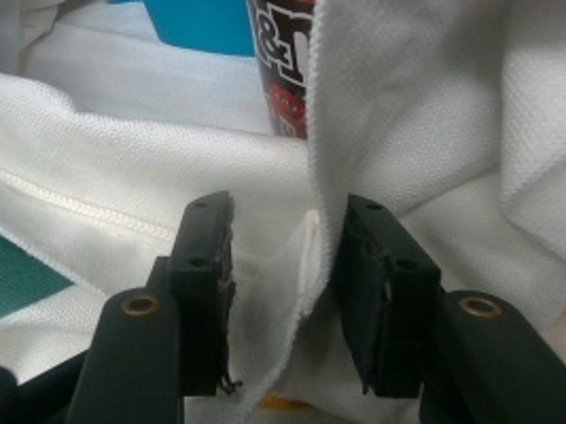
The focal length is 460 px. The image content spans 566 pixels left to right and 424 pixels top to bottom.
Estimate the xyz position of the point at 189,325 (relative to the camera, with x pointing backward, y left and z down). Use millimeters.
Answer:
(-73, 15, 18)

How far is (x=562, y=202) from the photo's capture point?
0.281ft

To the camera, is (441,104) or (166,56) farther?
(166,56)

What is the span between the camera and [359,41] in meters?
0.065

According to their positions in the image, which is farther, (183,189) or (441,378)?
(183,189)

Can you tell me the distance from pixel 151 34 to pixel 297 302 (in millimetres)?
150

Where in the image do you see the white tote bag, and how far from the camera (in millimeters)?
(448, 98), 89 millimeters

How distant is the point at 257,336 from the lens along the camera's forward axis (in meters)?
0.092

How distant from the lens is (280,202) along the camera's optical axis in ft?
0.325

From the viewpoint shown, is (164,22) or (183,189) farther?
(164,22)

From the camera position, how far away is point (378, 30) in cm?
6.6

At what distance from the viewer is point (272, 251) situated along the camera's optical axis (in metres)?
0.103

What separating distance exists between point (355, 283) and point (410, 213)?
0.027 m

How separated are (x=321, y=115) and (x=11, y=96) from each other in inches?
3.27

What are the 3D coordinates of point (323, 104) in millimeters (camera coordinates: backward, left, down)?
(-67, -6, -15)

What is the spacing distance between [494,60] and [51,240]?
9.7cm

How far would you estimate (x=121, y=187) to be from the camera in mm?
106

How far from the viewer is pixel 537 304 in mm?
93
